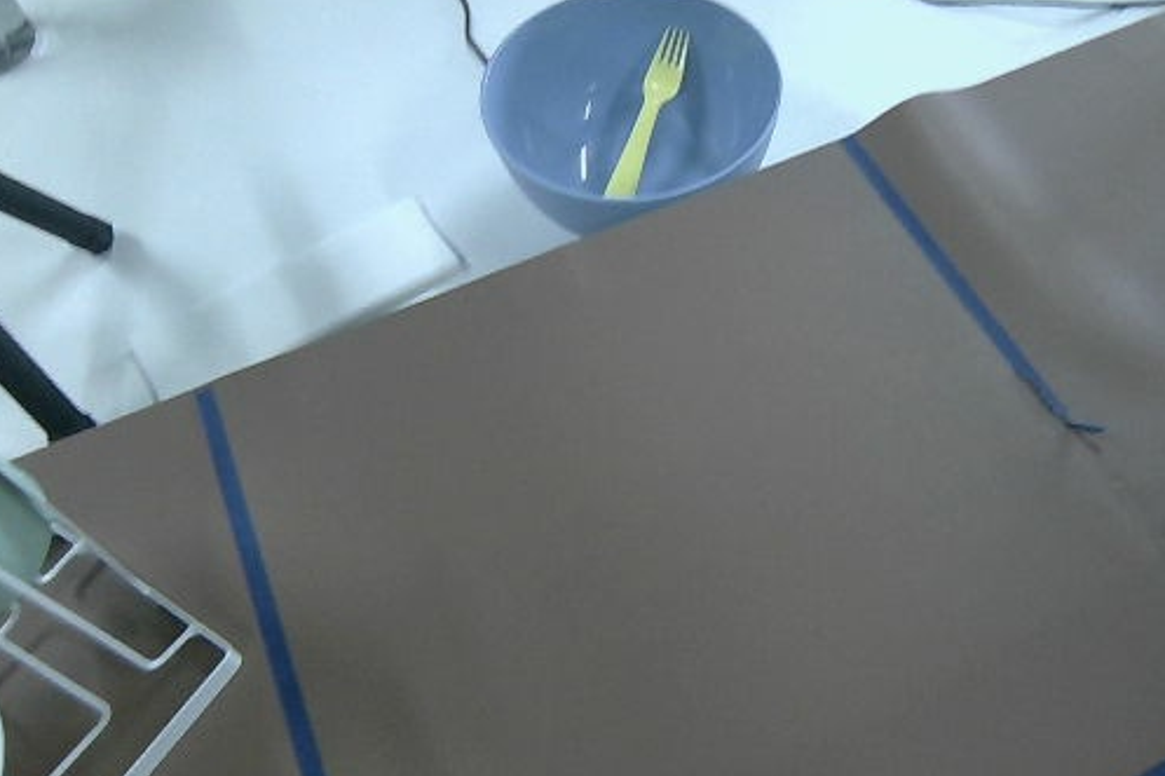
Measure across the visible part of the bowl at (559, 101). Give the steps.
True span: about 20.8 cm
Edges: (498, 148), (764, 44)
Apparent span = sqrt((764 - 498)^2 + (148 - 44)^2) = 286 px
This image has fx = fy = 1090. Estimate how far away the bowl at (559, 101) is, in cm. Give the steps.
Distance = focal length * true span / apparent span = 1090 * 20.8 / 286 = 79.3 cm
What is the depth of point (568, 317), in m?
0.636
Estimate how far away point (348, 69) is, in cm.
91.6
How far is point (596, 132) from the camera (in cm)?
78.8
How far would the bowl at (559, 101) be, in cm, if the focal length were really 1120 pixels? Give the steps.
Distance = focal length * true span / apparent span = 1120 * 20.8 / 286 = 81.5 cm
